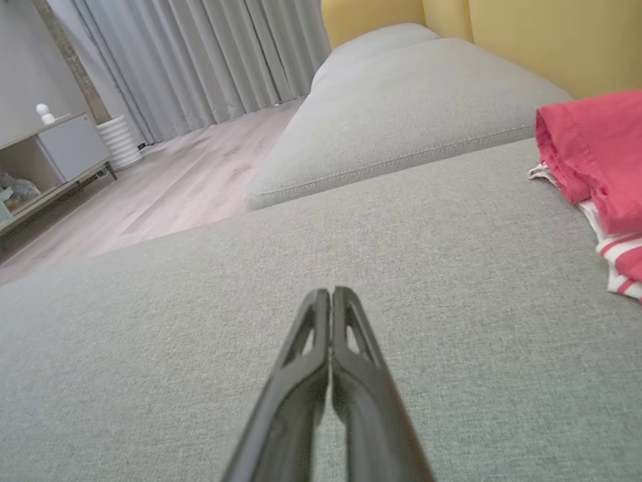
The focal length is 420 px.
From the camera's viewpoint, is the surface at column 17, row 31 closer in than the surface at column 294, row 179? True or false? false
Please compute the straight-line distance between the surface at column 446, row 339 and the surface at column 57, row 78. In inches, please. 147.4
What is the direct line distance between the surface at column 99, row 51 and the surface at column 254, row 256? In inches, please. 160.8
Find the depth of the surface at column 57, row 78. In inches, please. 122.8
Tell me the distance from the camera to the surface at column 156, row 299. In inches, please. 13.7
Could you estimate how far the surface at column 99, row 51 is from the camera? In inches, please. 142.9
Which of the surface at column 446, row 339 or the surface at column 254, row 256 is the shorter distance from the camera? surface at column 446, row 339
